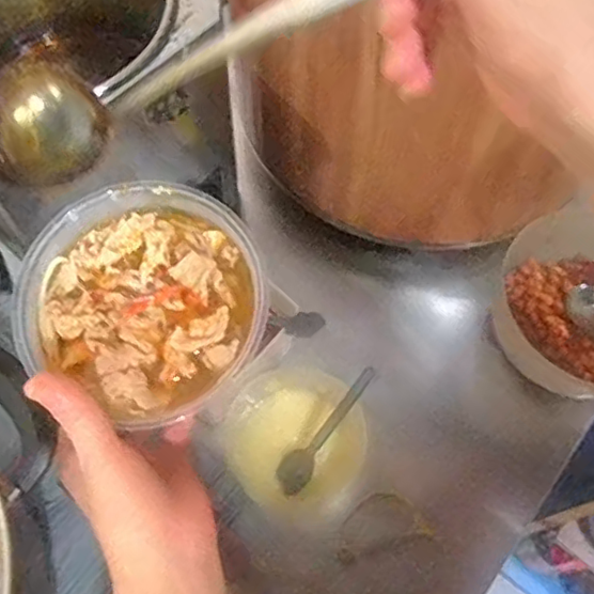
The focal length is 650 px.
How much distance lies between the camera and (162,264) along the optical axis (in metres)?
0.391

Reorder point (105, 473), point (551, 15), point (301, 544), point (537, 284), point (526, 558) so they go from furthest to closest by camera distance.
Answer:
point (526, 558) > point (537, 284) > point (301, 544) > point (105, 473) > point (551, 15)

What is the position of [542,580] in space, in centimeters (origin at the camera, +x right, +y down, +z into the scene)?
(43.5, 50.3, 117.6)

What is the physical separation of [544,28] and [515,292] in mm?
379

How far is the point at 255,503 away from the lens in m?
0.523

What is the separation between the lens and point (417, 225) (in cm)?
57.5

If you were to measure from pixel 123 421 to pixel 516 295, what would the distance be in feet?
1.280

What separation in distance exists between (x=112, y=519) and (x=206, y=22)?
0.322 m

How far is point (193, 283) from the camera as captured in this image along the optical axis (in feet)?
1.274

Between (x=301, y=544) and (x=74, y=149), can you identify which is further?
(x=301, y=544)

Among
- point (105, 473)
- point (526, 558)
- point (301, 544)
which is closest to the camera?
point (105, 473)

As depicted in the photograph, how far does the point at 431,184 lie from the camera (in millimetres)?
528

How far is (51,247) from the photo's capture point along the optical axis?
15.32 inches

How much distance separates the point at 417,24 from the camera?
0.273m

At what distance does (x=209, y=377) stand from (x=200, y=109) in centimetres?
33.5

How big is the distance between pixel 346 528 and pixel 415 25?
39.2 centimetres

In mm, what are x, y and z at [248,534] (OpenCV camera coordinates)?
(-38, 186, 514)

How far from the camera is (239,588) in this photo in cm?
49.7

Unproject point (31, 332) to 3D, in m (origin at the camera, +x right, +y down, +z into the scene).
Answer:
(-0.152, 0.020, 0.371)

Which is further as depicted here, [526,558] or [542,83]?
[526,558]

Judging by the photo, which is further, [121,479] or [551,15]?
[121,479]

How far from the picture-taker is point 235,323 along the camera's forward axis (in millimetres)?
384

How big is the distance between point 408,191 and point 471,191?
0.050 meters
